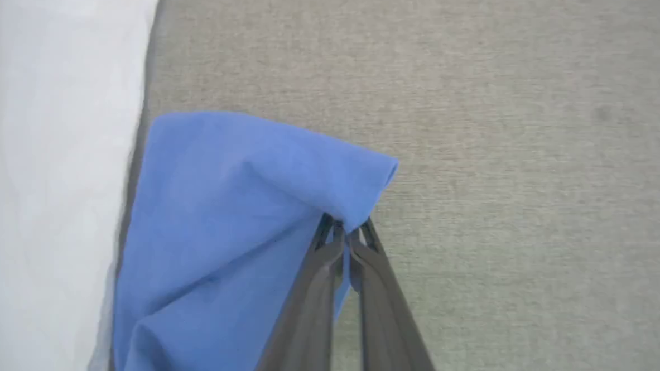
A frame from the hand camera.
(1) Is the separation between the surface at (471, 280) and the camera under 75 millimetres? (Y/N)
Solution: N
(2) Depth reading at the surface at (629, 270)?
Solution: Approximately 136 millimetres
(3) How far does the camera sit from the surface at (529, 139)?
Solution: Approximately 143 millimetres
